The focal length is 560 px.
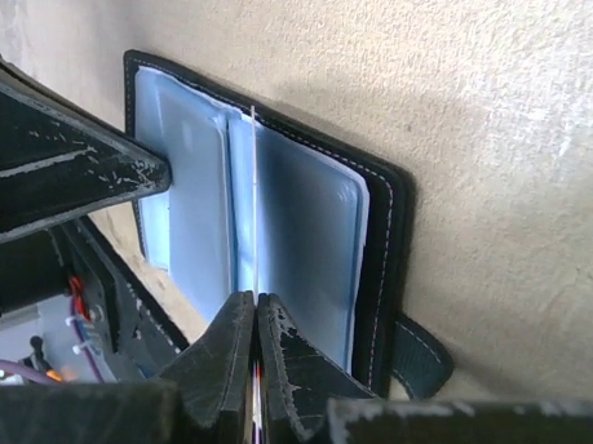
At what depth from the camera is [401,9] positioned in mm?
122

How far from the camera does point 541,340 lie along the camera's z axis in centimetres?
11.9

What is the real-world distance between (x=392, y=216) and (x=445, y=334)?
0.108ft

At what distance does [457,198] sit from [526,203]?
1.7cm

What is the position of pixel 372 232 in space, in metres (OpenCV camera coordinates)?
(0.019, 0.003, 0.142)

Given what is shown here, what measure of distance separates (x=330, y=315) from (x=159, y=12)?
13.5 centimetres

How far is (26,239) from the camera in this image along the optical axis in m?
0.419

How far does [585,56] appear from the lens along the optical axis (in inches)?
3.73

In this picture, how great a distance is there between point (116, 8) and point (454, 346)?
204 millimetres

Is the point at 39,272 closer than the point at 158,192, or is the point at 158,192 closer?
the point at 158,192

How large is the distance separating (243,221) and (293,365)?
0.353 feet

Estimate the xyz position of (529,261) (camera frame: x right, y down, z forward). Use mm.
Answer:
(47, 8, 116)

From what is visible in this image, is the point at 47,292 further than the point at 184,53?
Yes

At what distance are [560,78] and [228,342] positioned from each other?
75 millimetres

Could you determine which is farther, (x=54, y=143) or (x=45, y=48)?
(x=45, y=48)

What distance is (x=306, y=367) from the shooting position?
0.297ft

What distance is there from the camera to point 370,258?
145mm

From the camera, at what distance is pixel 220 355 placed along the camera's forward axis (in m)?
0.095

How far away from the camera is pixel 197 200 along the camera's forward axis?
21.6cm

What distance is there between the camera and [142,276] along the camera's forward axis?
1.115 ft

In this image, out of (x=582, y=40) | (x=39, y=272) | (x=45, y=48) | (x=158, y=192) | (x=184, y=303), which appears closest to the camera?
(x=582, y=40)

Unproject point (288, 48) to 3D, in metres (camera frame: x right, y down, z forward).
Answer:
(-0.002, -0.049, 0.157)

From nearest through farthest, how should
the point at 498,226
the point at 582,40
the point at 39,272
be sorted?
the point at 582,40, the point at 498,226, the point at 39,272
